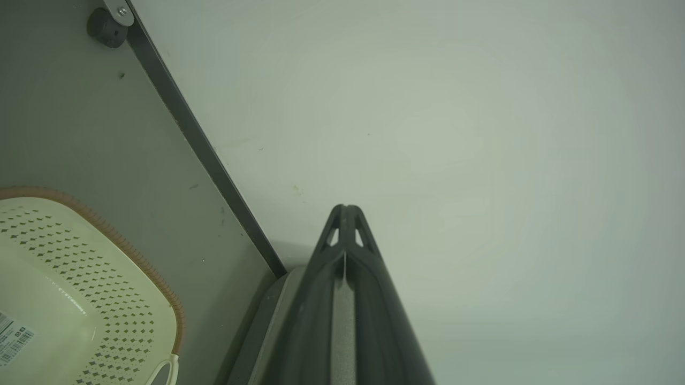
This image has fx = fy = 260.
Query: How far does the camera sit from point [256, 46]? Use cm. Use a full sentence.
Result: The scene depth at point [256, 46] is 47.0 centimetres.
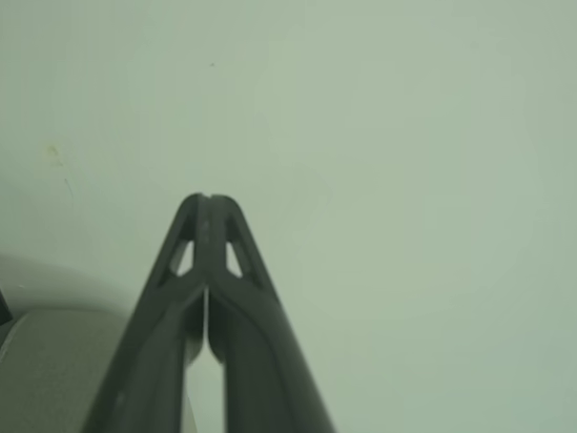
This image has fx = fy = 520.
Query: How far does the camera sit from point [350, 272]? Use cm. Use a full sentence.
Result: The scene depth at point [350, 272] is 72.5 centimetres.
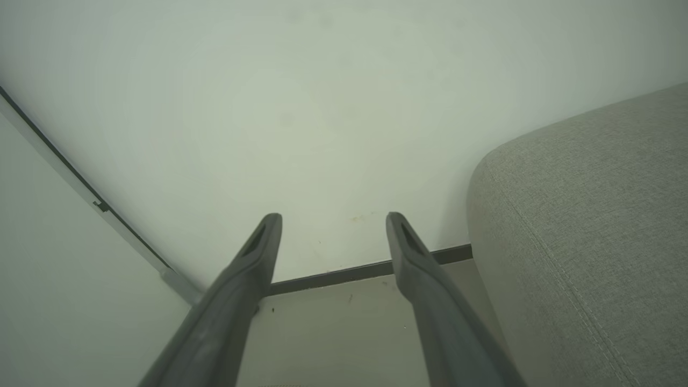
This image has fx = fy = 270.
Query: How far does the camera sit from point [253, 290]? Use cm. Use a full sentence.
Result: The scene depth at point [253, 290] is 8.0 centimetres.
